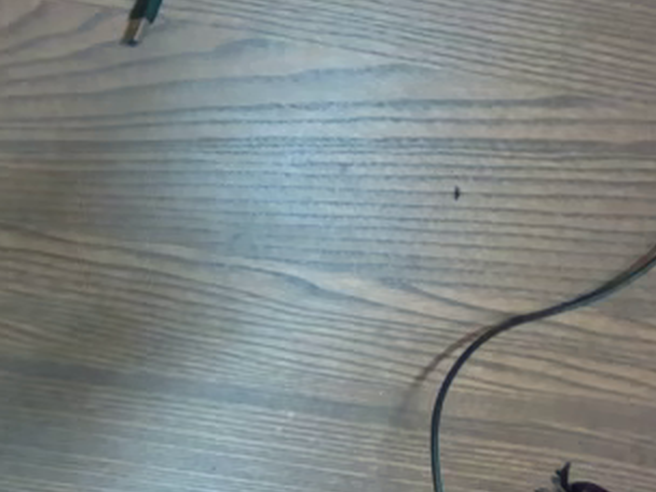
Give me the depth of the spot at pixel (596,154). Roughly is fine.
~0.43 metres
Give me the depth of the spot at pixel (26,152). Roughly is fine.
~0.35 metres
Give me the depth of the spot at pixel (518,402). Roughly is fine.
~0.43 metres
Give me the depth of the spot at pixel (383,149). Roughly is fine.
~0.40 metres
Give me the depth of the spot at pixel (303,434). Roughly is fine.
~0.40 metres
